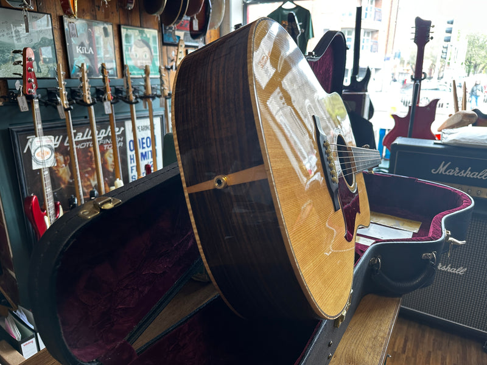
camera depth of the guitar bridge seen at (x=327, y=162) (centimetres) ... 81.8
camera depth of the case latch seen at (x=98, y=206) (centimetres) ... 66.0
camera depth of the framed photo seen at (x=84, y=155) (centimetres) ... 192.0
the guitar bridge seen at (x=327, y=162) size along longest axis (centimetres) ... 18.4
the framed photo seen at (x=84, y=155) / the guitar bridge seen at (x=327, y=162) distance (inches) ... 55.4
